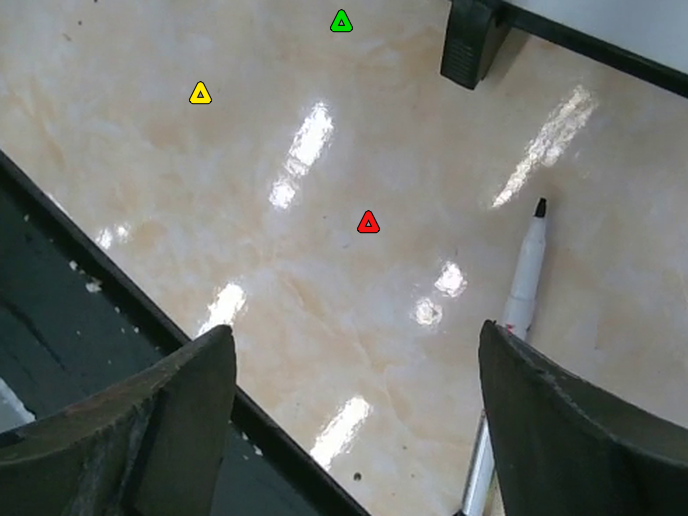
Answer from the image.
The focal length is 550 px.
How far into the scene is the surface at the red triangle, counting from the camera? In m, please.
The surface at the red triangle sits about 0.222 meters away.
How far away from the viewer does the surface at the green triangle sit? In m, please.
The camera is 0.211 meters from the surface at the green triangle.
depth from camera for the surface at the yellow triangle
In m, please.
Estimated at 0.251 meters.
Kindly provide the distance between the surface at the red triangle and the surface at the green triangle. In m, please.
I get 0.078 meters.
